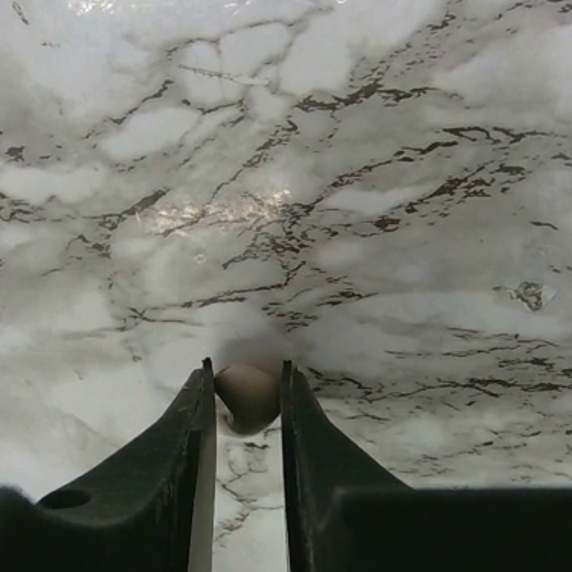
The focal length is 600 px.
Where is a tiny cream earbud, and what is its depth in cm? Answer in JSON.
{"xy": [247, 389], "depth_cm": 14.4}
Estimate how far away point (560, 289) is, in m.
0.121
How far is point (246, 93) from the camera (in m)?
0.117
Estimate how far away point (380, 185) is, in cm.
11.9
